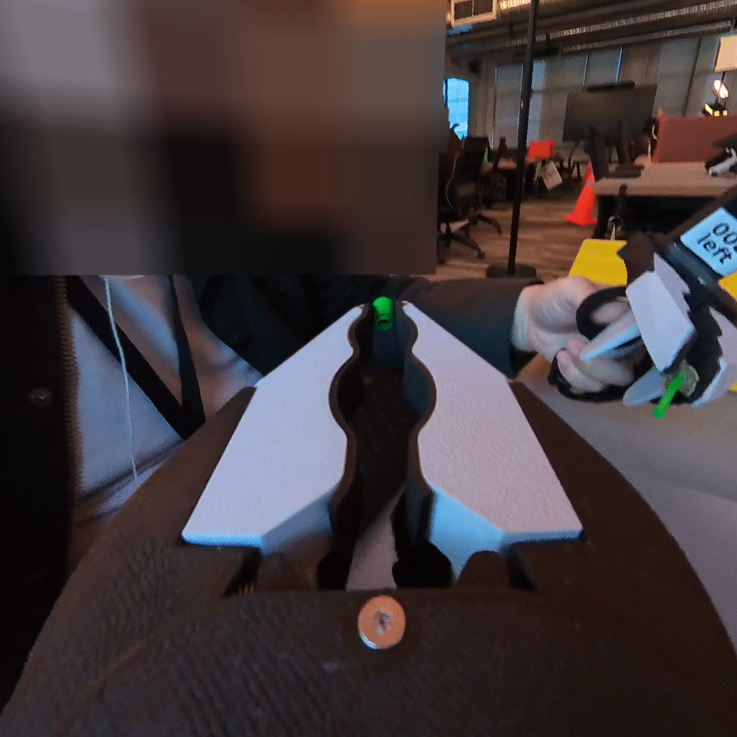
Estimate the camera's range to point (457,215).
340.6 cm
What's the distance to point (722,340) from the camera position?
18.4 cm
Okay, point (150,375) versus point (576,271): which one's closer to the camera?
Point (150,375)
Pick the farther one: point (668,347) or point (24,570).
Point (24,570)
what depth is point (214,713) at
4.7 cm
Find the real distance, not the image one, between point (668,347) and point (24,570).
38.2 cm
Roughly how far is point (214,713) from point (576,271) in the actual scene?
66.1 cm
